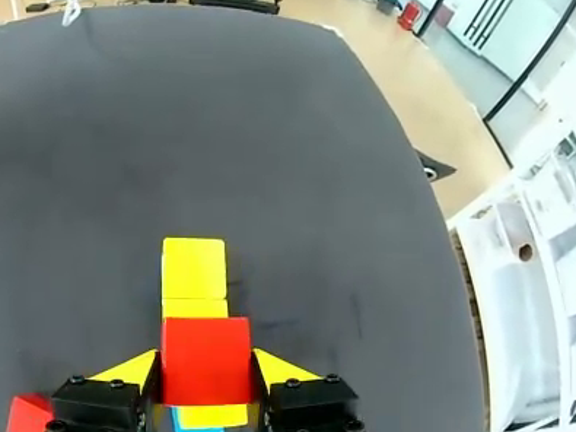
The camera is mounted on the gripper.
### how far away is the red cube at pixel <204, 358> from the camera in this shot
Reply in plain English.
Around 100 mm.

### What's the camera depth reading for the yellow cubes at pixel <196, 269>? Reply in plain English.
Depth: 137 mm.

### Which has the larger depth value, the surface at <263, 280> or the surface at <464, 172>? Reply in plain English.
The surface at <464, 172> lies farther out.

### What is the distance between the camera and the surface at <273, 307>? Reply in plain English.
The surface at <273, 307> sits about 230 mm away.

